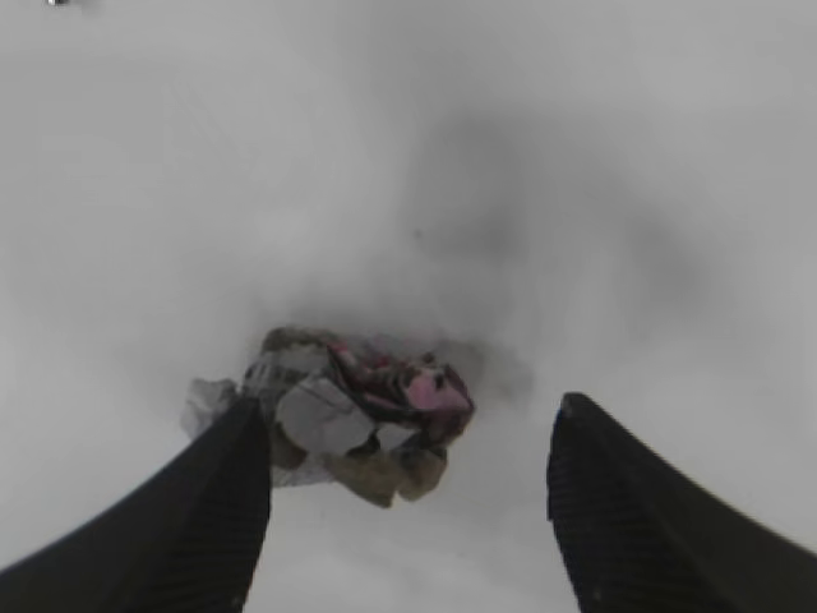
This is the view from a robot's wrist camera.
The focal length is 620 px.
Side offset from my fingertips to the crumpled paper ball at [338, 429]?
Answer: Left 1.3 centimeters.
